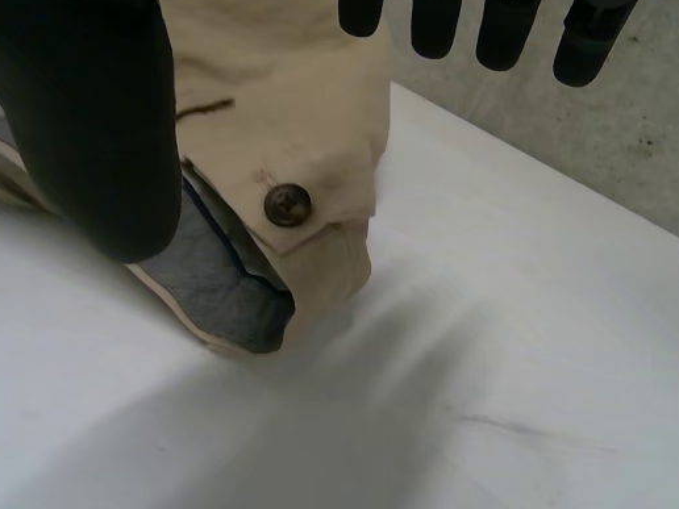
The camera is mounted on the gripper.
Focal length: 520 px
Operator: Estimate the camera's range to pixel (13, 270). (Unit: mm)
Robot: about 191 mm
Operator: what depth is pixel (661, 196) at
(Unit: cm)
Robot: about 60.4 cm
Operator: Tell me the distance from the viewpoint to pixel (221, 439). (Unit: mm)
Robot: about 167 mm
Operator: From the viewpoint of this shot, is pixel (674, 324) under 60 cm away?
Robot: yep
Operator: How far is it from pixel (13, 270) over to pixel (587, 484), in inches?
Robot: about 9.4 in
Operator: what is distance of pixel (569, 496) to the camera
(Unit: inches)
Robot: about 7.9 in
